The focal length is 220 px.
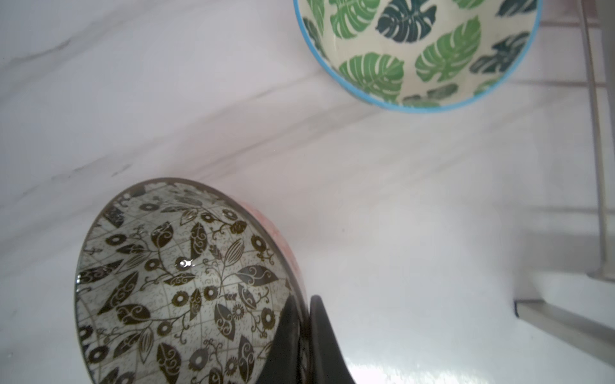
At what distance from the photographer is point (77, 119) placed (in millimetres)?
163

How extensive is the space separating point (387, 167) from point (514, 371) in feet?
0.480

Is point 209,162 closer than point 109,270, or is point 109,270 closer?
point 109,270

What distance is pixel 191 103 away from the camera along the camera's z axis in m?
0.160

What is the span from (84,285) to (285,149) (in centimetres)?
12.5

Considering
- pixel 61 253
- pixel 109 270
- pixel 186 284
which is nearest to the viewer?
pixel 109 270

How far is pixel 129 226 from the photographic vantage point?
11.2 cm

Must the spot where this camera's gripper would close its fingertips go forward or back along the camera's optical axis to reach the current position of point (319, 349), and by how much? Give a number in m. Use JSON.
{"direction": "back", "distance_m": 0.029}

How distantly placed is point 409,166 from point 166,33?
206 mm

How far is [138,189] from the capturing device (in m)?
0.103

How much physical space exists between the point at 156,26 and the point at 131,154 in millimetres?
95

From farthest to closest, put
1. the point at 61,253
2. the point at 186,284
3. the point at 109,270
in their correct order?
the point at 61,253
the point at 186,284
the point at 109,270

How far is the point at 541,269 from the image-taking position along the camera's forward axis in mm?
143

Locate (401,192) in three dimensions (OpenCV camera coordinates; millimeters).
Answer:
(68, 3, 151)

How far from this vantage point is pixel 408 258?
147 millimetres

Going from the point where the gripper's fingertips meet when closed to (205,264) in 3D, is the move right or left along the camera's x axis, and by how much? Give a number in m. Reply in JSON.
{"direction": "left", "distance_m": 0.063}

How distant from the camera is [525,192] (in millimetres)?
148

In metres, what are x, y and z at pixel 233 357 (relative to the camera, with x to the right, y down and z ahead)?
(-0.036, 0.081, 0.109)

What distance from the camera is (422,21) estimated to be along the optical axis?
150mm

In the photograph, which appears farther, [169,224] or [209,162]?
[209,162]

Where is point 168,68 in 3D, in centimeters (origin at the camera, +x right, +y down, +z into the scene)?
(-10.3, -8.4, 16.4)

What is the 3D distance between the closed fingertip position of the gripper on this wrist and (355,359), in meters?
0.081

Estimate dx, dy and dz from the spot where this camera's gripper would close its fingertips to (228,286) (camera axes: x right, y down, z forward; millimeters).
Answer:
(-47, 7, 37)

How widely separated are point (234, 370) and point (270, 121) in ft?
0.456

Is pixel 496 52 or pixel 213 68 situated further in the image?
pixel 213 68

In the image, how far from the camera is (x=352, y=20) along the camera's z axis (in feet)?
0.497

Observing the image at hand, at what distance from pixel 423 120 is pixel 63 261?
0.903 feet
